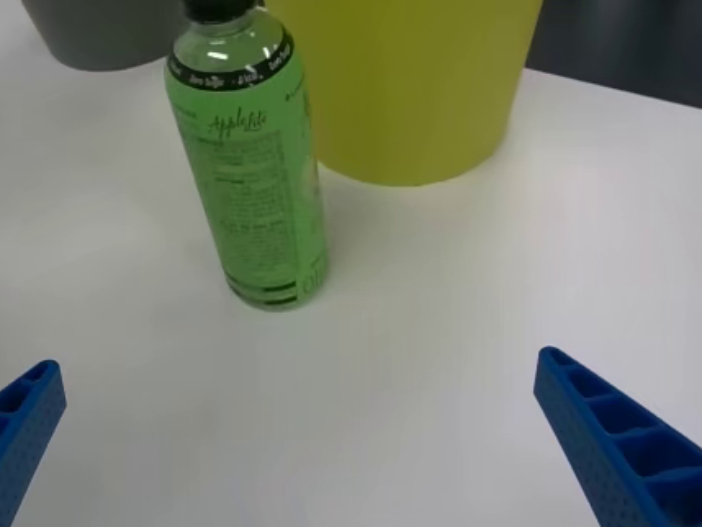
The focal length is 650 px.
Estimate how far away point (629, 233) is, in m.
0.39
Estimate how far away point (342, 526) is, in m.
0.29
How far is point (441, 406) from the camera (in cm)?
32.4
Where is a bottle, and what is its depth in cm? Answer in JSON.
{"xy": [236, 92], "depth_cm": 26.5}
